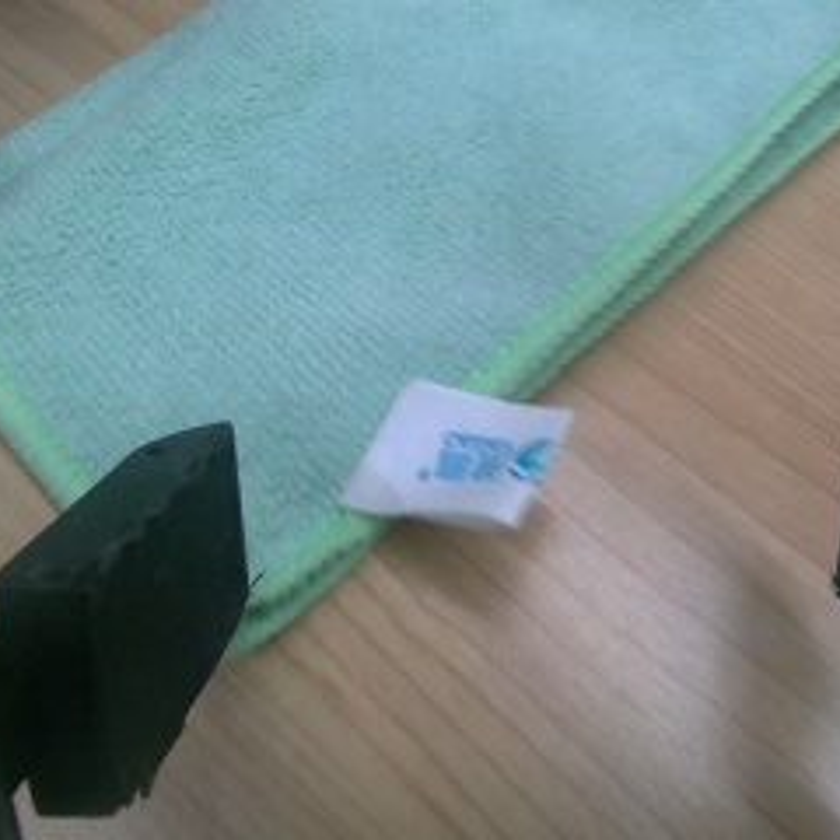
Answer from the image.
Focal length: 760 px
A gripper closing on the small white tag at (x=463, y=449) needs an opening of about 1.9 centimeters.
